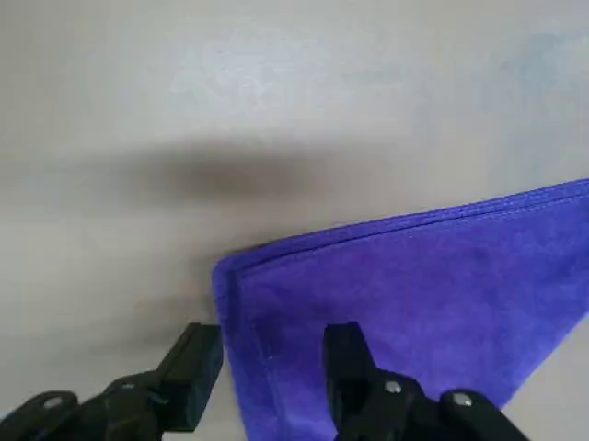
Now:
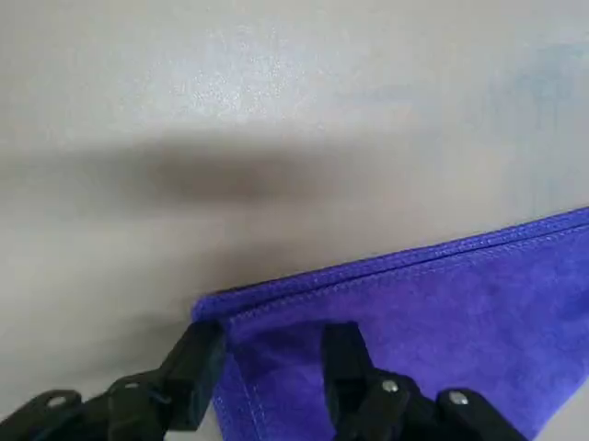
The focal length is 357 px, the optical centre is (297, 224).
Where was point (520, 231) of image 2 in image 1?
[505, 202]
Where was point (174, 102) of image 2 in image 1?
[202, 76]
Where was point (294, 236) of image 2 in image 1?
[304, 199]
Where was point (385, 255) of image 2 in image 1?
[382, 219]
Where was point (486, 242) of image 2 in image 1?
[474, 210]
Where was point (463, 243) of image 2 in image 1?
[453, 211]
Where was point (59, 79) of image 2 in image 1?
[105, 54]
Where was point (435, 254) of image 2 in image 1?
[428, 219]
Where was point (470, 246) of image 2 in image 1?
[460, 214]
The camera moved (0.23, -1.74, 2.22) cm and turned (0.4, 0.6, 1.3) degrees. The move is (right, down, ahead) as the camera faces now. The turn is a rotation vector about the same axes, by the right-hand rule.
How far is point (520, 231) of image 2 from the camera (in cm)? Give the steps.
Match in image 1: (505, 202)
Lens distortion: small
Corrected for the turn = (505, 202) rotated by (-0.4, -0.6, -1.3) degrees = (499, 200)
Disparity in y = 200 − 231 = -31 px
Pixels from centre = 200 − 224 = -24 px
Depth = (focal length × move down − pixels from centre × move ahead) ÷ disparity = (357 × (-1.74) − (-24) × 2.22) ÷ (-31) = (-621.18 − (-53.28)) ÷ (-31) = -567.9 ÷ (-31) = 18.3 cm
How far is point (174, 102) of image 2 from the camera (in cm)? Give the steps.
Match in image 1: (202, 76)
Lens distortion: small
Corrected for the turn = (202, 76) rotated by (-0.4, -0.6, -1.3) degrees = (195, 81)
Disparity in x = 195 − 174 = 21 px
Pixels from centre = 195 − 297 = -102 px
Depth = (focal length × move right − pixels from centre × move ahead) ÷ disparity = (357 × 0.23 − (-102) × 2.22) ÷ 21 = (82.11 − (-226.44)) ÷ 21 = 308.55 ÷ 21 = 14.7 cm
